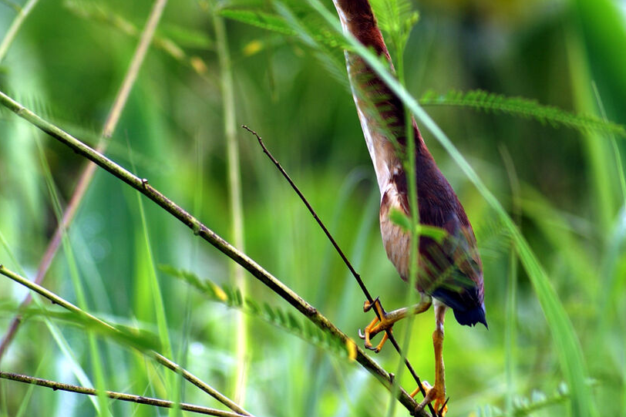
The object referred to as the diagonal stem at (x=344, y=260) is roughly 9.6 inches long.
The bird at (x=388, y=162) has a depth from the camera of 30.4 inches.
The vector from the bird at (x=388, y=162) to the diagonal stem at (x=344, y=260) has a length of 3.0 inches.
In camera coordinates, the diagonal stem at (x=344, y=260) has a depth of 30.3 inches.
